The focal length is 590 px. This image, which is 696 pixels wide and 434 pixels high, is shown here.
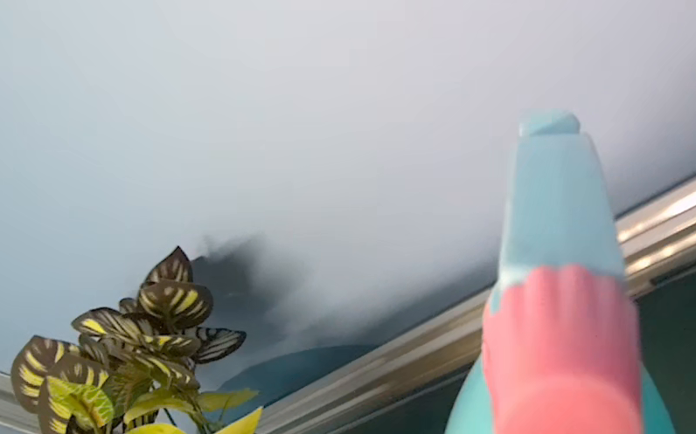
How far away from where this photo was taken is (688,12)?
0.273 meters

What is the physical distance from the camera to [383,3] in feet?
1.092

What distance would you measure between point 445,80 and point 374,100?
0.159ft

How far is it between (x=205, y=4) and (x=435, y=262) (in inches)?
8.91

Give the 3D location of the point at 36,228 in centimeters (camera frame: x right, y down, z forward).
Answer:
(-22.7, 0.7, 56.2)

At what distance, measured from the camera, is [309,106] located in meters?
0.400

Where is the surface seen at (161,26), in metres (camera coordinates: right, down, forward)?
(-0.099, -0.103, 0.390)

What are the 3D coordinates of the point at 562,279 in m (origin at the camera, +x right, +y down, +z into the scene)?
(0.027, 0.008, 0.072)

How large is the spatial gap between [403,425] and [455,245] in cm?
17.4

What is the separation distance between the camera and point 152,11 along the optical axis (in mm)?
384

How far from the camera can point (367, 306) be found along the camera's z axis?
534 mm

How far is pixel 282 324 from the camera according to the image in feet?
1.921

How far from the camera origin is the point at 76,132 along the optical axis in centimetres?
47.2

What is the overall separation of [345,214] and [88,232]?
0.698 feet

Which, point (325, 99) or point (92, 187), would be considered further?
point (92, 187)

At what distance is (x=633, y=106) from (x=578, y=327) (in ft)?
0.989

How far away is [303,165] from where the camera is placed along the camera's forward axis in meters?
0.436

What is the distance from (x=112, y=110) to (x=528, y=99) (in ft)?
0.889

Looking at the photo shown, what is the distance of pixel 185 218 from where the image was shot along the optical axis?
20.00 inches
